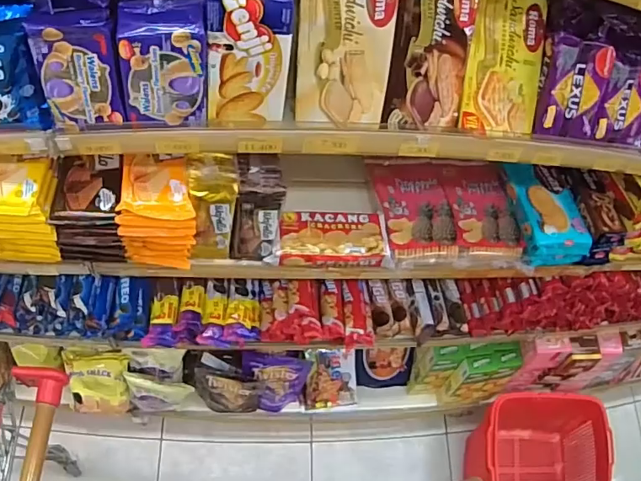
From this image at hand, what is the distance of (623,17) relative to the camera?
0.545m

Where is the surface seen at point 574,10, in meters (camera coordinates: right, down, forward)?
(0.325, -0.259, 0.523)

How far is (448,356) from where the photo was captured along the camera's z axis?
1110 millimetres

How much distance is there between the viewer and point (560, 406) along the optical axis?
122.3cm

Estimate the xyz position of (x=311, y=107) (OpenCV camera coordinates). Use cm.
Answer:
(-0.6, -14.2, 55.2)

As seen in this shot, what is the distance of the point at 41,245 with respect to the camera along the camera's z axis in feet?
1.998

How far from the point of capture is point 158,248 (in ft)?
2.232

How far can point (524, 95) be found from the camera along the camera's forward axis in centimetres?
60.1

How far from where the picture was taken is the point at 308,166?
0.863 m

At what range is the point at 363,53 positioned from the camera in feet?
1.681

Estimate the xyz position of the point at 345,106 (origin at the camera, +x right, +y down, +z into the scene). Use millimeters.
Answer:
(32, -144, 557)

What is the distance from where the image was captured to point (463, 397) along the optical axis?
117.5cm
